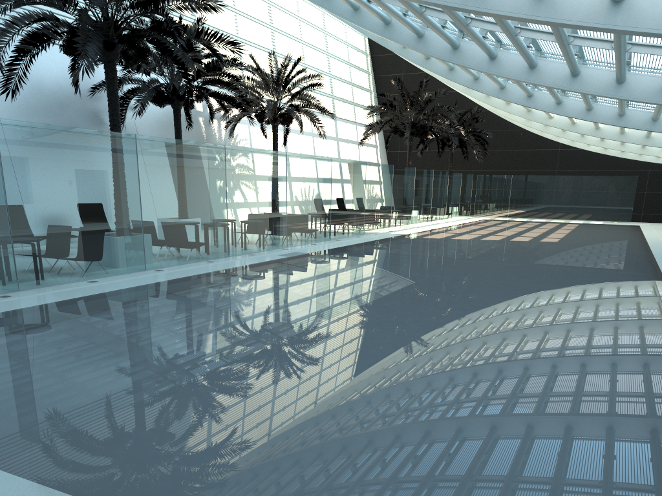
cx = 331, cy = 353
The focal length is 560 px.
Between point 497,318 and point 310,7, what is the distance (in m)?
30.2

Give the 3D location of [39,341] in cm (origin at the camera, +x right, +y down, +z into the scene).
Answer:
(-336, -13, 651)

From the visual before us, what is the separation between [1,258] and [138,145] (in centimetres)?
362

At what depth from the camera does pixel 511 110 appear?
24304 millimetres

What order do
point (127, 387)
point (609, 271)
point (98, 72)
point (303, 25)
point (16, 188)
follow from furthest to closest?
point (303, 25) > point (98, 72) > point (609, 271) > point (16, 188) > point (127, 387)

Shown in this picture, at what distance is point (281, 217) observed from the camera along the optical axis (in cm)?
1603

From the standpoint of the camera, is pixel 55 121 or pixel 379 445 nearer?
pixel 379 445

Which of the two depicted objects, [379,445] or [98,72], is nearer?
[379,445]

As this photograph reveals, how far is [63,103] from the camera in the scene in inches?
668

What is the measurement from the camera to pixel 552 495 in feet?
11.3

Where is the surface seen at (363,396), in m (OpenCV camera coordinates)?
(0.29, 0.39, 5.00)

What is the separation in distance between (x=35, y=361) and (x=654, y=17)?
8.24m

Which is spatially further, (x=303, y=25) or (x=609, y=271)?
(x=303, y=25)

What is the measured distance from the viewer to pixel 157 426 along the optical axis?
430 centimetres

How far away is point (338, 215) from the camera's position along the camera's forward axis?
19.2 metres

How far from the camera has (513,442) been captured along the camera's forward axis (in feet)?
13.6

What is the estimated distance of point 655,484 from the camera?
3.59 m

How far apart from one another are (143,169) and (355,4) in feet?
23.9

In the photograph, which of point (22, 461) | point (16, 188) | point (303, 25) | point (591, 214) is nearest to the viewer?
point (22, 461)

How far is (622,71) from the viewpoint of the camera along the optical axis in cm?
1107

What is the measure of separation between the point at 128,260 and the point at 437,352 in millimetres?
7357

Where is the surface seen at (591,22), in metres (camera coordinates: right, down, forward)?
(3.32, -4.23, 7.20)

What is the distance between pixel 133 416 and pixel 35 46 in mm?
10534
